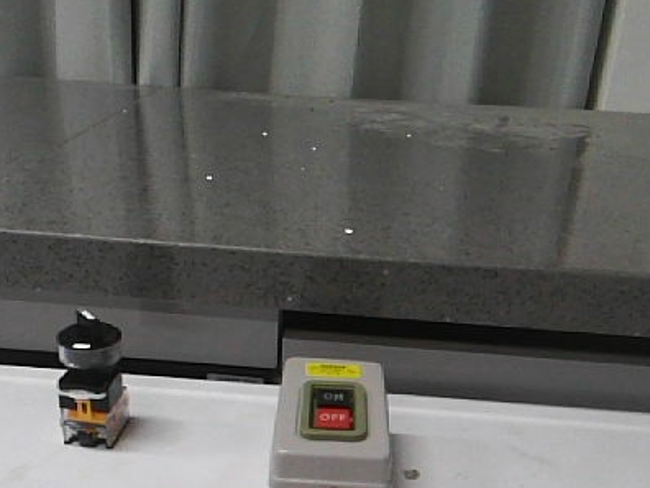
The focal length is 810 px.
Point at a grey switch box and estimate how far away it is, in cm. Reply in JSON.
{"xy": [332, 457], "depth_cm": 37.8}
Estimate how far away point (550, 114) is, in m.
0.992
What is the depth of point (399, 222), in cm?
55.7
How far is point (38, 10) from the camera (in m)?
1.075
